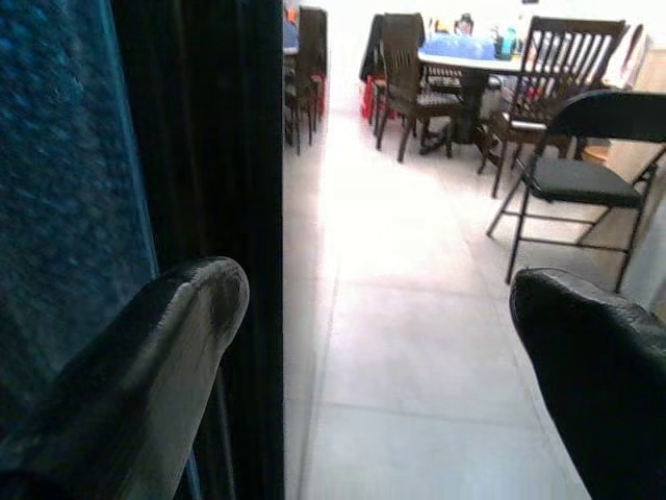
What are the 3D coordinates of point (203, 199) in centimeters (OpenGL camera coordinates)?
(-7.0, 2.5, -22.3)

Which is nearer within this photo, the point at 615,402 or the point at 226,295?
the point at 615,402

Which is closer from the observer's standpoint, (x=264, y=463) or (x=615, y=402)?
(x=615, y=402)

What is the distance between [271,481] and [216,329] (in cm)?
36.1

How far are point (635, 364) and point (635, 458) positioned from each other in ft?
0.048

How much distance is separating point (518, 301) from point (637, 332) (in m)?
0.034

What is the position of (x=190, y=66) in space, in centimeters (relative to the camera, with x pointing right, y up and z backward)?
(-6.5, 8.2, -18.9)

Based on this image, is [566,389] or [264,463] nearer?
[566,389]

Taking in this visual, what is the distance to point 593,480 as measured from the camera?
75 millimetres

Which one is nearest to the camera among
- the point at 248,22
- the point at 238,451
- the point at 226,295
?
the point at 226,295

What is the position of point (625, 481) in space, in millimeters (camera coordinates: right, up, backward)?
(47, -37, -67)

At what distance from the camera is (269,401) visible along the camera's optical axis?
32.7 centimetres

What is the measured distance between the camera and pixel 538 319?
91mm

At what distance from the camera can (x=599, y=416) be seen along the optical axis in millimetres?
72

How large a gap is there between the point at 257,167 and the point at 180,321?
17.3 centimetres

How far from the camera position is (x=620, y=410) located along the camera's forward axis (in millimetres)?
67

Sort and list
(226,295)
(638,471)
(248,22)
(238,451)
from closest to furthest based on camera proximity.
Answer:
(638,471) < (226,295) < (248,22) < (238,451)

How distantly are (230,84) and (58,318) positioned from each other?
175mm

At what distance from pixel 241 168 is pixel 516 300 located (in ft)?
0.546

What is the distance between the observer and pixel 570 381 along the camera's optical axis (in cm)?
8.0

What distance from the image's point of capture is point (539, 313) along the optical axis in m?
0.091

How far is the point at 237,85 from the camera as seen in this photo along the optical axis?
20.6 cm

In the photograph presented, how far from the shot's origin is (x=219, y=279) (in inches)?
3.47
